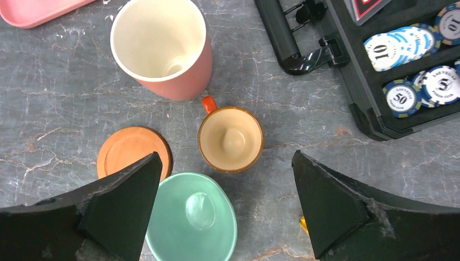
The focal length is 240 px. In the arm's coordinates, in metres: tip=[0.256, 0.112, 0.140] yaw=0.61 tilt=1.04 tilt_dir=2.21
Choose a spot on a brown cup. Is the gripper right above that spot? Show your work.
Brown cup: at (230, 134)
Spot straight below the gripper: (231, 161)
Gap right in the picture ~ -0.003 m
Gap up in the picture ~ 0.033 m
Picture right, in the arm's axes = (cos(yaw), sin(yaw)) = (cos(0.61), sin(0.61)) = (0.820, 0.573)
Picture up, in the arm's axes = (-sin(yaw), cos(yaw)) = (-0.573, 0.820)
Move = gap right * picture right + gap up * picture up = -0.003 * (0.820, 0.573) + 0.033 * (-0.573, 0.820) = (-0.021, 0.025) m
New position = tip + move = (0.256, 0.112) + (-0.021, 0.025) = (0.235, 0.137) m
Distance to move = sqrt((-0.021)**2 + 0.025**2) = 0.033 m
Lined up (within 0.02 m)? 0.033 >= 0.02, so no
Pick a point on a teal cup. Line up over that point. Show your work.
Teal cup: at (190, 235)
Spot straight below the gripper: (231, 161)
Gap right in the picture ~ -0.047 m
Gap up in the picture ~ -0.079 m
Picture right, in the arm's axes = (cos(yaw), sin(yaw)) = (cos(0.61), sin(0.61)) = (0.820, 0.573)
Picture up, in the arm's axes = (-sin(yaw), cos(yaw)) = (-0.573, 0.820)
Move = gap right * picture right + gap up * picture up = -0.047 * (0.820, 0.573) + (-0.079) * (-0.573, 0.820) = (0.007, -0.092) m
New position = tip + move = (0.256, 0.112) + (0.007, -0.092) = (0.263, 0.020) m
Distance to move = sqrt(0.007**2 + (-0.092)**2) = 0.092 m
Already lined up (within 0.02 m)? 0.092 >= 0.02, so no
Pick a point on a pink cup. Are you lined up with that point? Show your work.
Pink cup: at (160, 43)
Spot straight below the gripper: (231, 161)
Gap right in the picture ~ -0.079 m
Gap up in the picture ~ 0.128 m
Picture right, in the arm's axes = (cos(yaw), sin(yaw)) = (cos(0.61), sin(0.61)) = (0.820, 0.573)
Picture up, in the arm's axes = (-sin(yaw), cos(yaw)) = (-0.573, 0.820)
Move = gap right * picture right + gap up * picture up = -0.079 * (0.820, 0.573) + 0.128 * (-0.573, 0.820) = (-0.138, 0.060) m
New position = tip + move = (0.256, 0.112) + (-0.138, 0.060) = (0.118, 0.172) m
Distance to move = sqrt((-0.138)**2 + 0.060**2) = 0.150 m
Lined up (within 0.02 m)? 0.150 >= 0.02, so no
